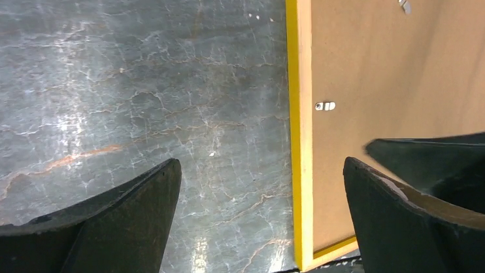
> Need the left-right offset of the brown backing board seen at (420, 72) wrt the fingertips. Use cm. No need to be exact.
20 to the right
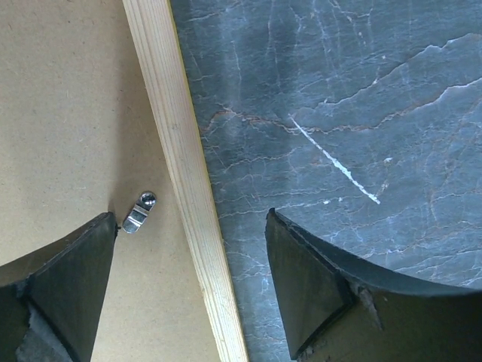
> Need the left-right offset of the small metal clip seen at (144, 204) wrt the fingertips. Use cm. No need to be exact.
2 to the left
